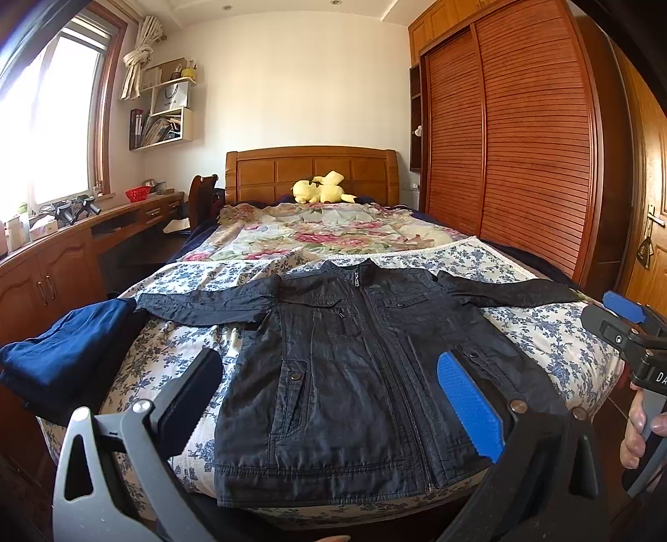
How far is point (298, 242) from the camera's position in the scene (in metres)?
1.154

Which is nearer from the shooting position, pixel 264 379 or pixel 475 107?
pixel 264 379

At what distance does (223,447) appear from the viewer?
0.743 ft

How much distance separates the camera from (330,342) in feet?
1.530

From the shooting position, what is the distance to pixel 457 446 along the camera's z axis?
235mm

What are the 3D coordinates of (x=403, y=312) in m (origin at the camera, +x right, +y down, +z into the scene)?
(0.167, 0.083, 0.577)

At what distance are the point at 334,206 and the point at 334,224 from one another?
291mm

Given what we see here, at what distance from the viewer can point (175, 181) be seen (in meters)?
1.864

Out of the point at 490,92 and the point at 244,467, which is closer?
the point at 244,467

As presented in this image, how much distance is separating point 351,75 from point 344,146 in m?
0.697

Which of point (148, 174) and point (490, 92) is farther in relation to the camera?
point (148, 174)

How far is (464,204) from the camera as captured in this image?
135.0cm

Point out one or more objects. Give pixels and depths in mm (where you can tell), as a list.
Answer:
- folded blue garment [63,355]
- bed [542,329]: 438 mm
- jacket [354,375]: 365 mm

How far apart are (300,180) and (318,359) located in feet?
5.858

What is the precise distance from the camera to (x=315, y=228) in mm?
1424

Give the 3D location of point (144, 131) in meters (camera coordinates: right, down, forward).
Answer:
(-1.552, -1.214, 1.441)

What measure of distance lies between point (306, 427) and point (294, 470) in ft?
0.201

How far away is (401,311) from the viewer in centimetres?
58.2
